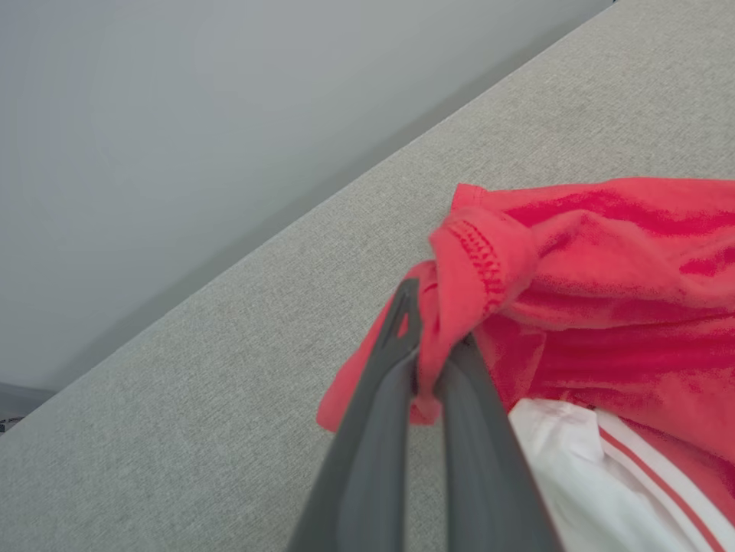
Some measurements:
Estimate depth: the garment at [686, 306]. (Unit: millimetres) Number only.

158

In this photo, does the pale wall at [110, 152] lie less than 590 millimetres from the point the shot was taken from?

yes

How far does the camera sit from pixel [271, 44] (millimetres)? Number only.

368

Estimate the camera's range to pixel [669, 510]. (Unit: millimetres) Number only.

124

quick q: pixel [13, 510] farther from cam than pixel [70, 72]?

no

Next, the distance between pixel [669, 510] and the garment at [686, 306]. (Unit: millimetres) Number only.

89

What's the range from the camera to pixel [454, 37] (millimetres)? Number only.

461

For my depth test, please say which of pixel [297, 271] and pixel [298, 399] is the farther object.

pixel [297, 271]

